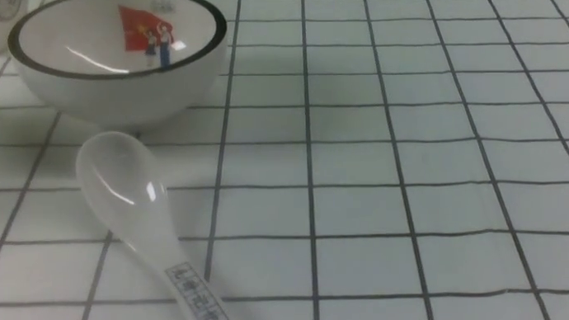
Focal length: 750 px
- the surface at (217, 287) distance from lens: 341 millimeters
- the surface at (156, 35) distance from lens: 479 millimeters
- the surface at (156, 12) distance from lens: 479 millimeters
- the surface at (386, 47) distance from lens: 538 millimeters
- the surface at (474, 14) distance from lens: 579 millimeters
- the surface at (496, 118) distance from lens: 458 millimeters
